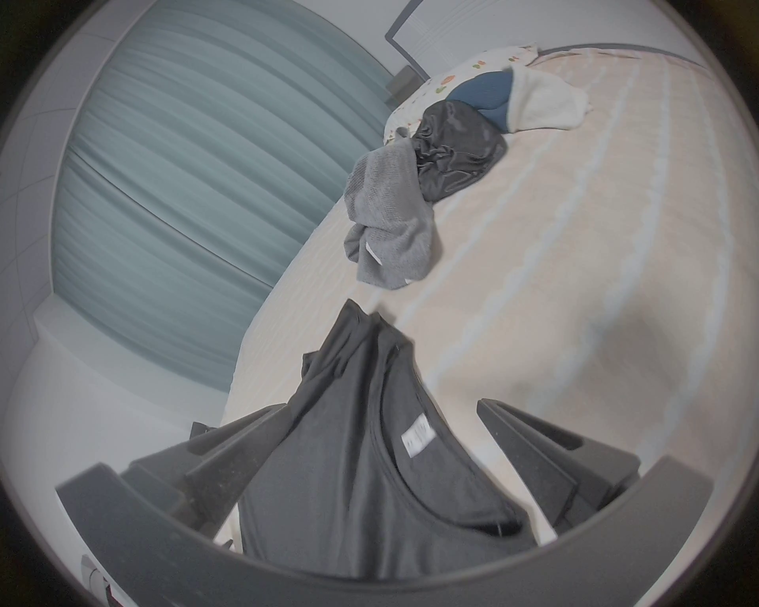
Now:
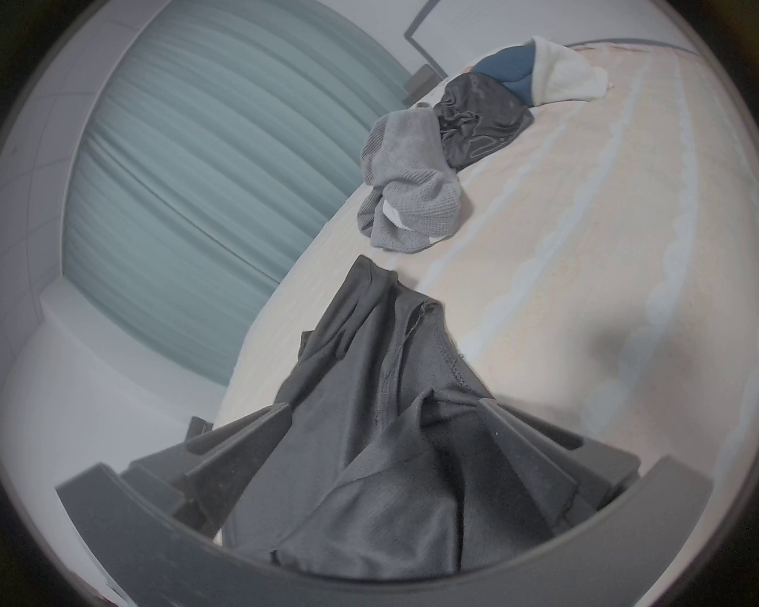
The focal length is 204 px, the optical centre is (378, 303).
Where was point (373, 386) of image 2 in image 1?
[364, 403]
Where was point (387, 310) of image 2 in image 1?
[372, 344]
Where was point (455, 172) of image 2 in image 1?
[431, 206]
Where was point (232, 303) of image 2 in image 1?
[226, 310]
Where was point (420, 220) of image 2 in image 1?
[396, 268]
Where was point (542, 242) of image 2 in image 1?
[489, 299]
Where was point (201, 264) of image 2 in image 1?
[193, 273]
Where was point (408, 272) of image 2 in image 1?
[388, 308]
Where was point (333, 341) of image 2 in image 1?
[332, 365]
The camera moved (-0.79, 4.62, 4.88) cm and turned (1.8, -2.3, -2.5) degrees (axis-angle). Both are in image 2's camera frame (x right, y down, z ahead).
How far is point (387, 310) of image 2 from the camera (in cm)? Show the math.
Same point in image 1: (372, 344)
Lens distortion: small
Corrected for the turn = (372, 344) rotated by (-1.8, 2.3, 2.5) degrees = (378, 351)
Parallax in y = 351 - 310 = 41 px
Pixels from centre = 351 - 303 = 48 px
Depth = (focal length × move down - pixels from centre × move ahead) / parallax = (204 × 4.62 - 48 × 4.88) / 41 = (942.48 - 234.24) / 41 = 708.24 / 41 = 17.3 cm
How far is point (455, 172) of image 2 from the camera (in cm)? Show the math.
Same point in image 1: (431, 206)
Lens distortion: too large to triangulate
Depth ≈ 25.2 cm
